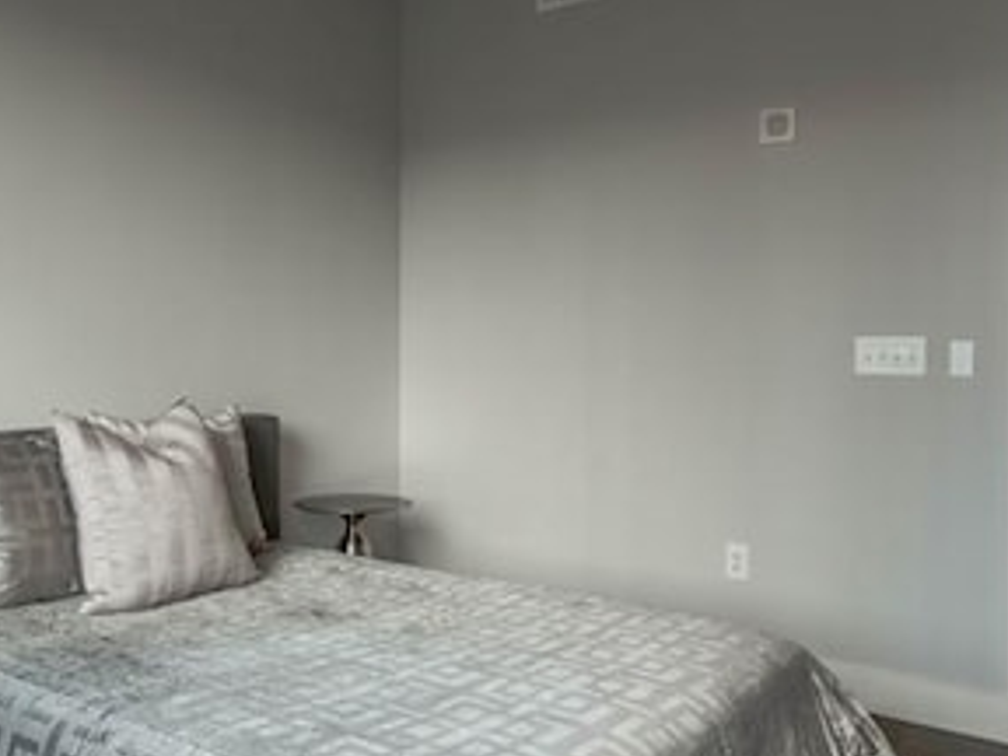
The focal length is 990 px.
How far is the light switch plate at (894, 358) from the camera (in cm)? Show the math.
Edges: (853, 355), (927, 355)
Real size ≈ 24.4 cm
Size in pixels = 927 − 853 = 74 px
Depth = focal length × real size / size in pixels = 990 × 24.4 / 74 = 326.4 cm
